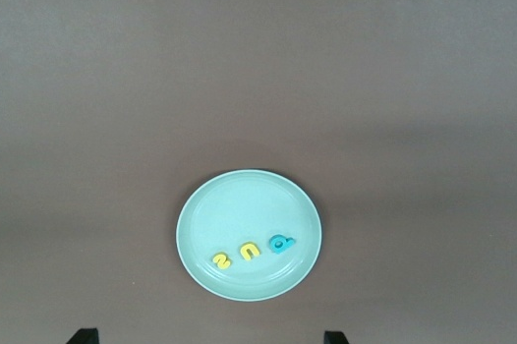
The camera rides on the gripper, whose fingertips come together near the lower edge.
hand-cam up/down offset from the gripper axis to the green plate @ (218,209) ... 5 millimetres up.
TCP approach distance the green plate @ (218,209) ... 367 millimetres.
